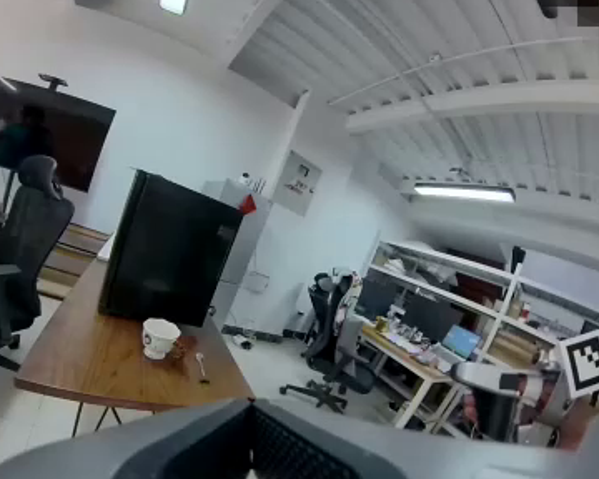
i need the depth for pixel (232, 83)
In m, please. 2.309 m.
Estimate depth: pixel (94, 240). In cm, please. 172.0 cm.
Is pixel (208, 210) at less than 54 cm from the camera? Nope.
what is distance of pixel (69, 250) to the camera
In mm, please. 1605 mm.
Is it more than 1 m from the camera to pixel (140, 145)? Yep.
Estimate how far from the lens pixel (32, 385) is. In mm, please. 252 mm.
